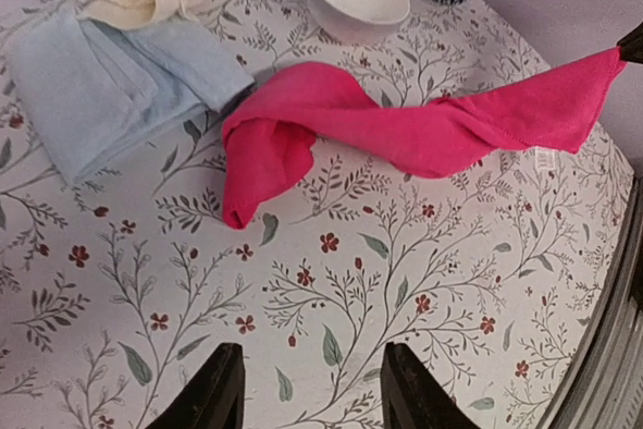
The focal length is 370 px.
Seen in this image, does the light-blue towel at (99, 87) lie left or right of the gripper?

left

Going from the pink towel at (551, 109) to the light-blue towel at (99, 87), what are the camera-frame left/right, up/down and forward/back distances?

42.7 cm to the left, 0.8 cm up, 4.6 cm back

